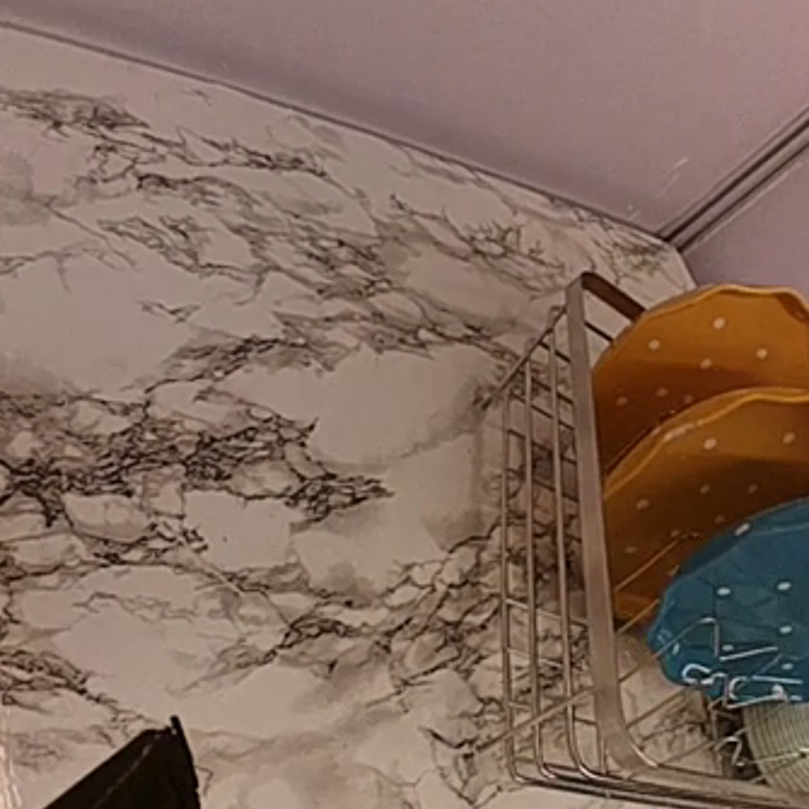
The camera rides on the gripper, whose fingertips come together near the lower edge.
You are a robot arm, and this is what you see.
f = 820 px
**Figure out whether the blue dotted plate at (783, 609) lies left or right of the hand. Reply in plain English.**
Horizontally, the blue dotted plate at (783, 609) is offset from the gripper to the right.

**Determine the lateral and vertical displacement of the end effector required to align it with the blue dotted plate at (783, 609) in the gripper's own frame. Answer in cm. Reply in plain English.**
To line the gripper up with the blue dotted plate at (783, 609) in its own frame, it should move 14.0 centimetres right and 20.7 centimetres down.

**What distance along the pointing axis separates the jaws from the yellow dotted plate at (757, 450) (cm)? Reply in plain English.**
Along the tool axis, the yellow dotted plate at (757, 450) sits beyond the tool tip by 32.9 centimetres.

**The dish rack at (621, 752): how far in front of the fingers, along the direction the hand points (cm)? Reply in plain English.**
The approach depth from the fingertips to the dish rack at (621, 752) is about 14.2 centimetres.

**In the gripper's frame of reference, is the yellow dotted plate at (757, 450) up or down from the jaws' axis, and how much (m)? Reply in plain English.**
The gripper's vertical error to the yellow dotted plate at (757, 450), expressed in its own frame, is 0.149 metres down.

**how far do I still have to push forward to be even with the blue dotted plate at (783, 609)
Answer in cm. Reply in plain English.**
The forward offset of the blue dotted plate at (783, 609) from the gripper's fingertips along the tool axis is 25.6 centimetres.

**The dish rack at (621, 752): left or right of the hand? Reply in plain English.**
The side of the gripper that the dish rack at (621, 752) is on is the right.

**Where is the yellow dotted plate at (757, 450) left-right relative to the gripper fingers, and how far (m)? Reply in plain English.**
Compared with the fingertips, the yellow dotted plate at (757, 450) sits off to the side by 0.133 metres right.

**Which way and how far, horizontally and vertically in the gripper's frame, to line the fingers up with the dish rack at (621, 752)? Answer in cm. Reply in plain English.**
The in-plane displacement from the gripper axis to the dish rack at (621, 752) amounts to 3.8 centimetres right and 17.7 centimetres down.

